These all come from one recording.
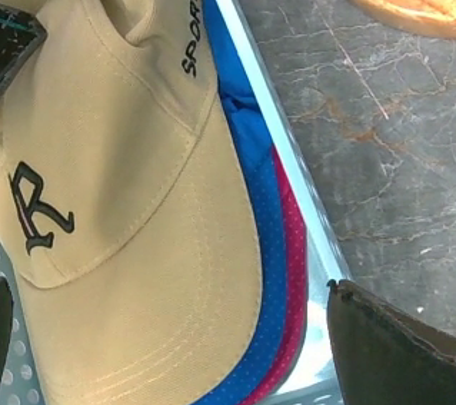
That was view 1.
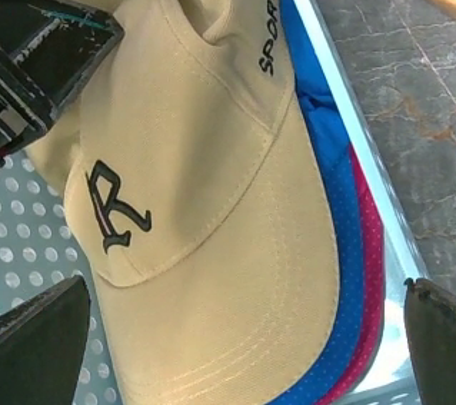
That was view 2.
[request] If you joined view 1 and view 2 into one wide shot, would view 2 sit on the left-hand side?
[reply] yes
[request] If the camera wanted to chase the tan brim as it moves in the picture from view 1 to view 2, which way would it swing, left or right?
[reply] right
